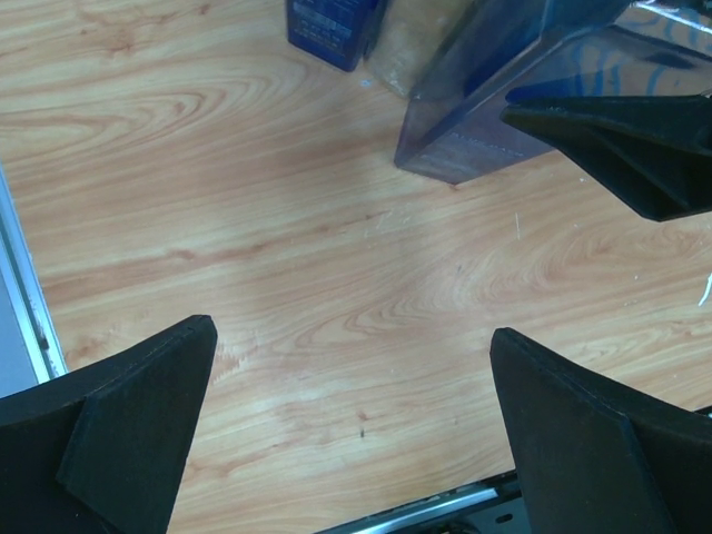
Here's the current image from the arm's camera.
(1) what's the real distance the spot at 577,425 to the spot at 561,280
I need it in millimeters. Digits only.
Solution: 363
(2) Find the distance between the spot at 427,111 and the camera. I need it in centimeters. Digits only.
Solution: 31.5
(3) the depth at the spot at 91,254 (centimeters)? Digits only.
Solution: 37.2
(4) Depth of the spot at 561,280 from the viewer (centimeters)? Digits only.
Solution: 42.4
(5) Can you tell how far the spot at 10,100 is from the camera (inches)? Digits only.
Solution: 14.0
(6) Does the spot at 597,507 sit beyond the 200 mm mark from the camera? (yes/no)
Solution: no
